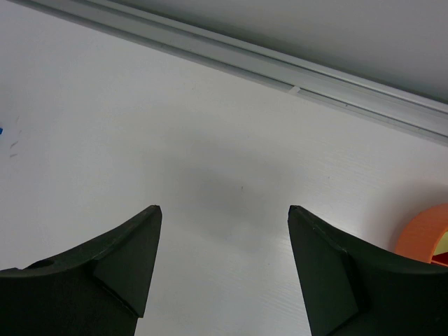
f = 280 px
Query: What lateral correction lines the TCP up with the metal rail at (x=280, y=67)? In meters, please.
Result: right 0.080 m
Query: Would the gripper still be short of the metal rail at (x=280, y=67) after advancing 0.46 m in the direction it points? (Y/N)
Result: N
